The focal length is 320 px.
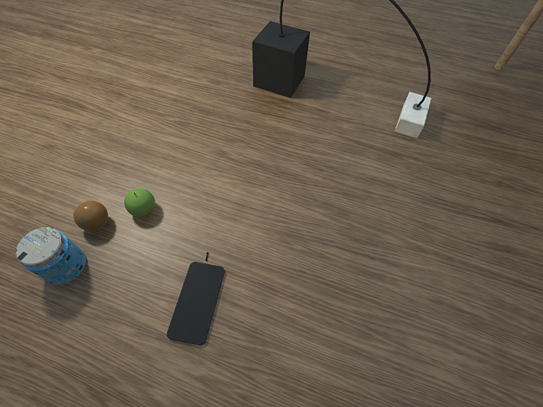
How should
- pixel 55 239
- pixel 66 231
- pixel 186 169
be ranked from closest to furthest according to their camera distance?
pixel 55 239 < pixel 66 231 < pixel 186 169

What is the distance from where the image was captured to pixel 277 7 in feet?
4.219

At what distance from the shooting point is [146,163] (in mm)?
838

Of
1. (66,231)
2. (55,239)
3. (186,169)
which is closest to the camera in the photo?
(55,239)

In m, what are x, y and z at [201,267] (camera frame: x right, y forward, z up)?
(-0.147, 0.677, -0.134)

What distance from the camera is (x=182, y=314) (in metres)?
0.625

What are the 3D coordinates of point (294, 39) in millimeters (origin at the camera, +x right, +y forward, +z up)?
(63, 899, 454)

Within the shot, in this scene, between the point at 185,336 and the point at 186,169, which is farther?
the point at 186,169

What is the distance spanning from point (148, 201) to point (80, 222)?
0.462 feet

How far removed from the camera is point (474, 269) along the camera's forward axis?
0.698 meters

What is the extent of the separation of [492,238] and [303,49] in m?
0.689

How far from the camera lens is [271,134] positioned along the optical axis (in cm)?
90.4

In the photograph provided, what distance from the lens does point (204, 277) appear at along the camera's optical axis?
0.666 metres

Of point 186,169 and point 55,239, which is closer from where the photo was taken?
point 55,239

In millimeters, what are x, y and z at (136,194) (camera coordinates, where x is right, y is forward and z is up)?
(-297, 712, 20)

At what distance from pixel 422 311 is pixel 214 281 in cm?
42.2

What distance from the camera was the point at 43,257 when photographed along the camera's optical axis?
583 millimetres

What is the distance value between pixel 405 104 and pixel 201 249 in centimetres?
68.2

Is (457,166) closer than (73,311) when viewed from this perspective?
No

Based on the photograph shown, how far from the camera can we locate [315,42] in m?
1.159

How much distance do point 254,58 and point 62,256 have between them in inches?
27.58

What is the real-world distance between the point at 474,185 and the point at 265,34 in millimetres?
688

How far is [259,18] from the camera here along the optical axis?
123.8 cm
